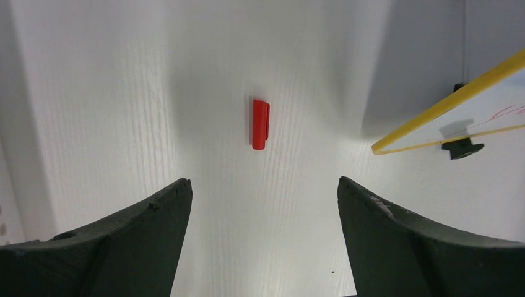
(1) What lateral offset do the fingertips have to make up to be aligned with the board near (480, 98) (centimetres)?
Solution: 10.9 centimetres right.
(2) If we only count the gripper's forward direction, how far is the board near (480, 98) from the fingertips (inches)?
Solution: 0.9 inches.
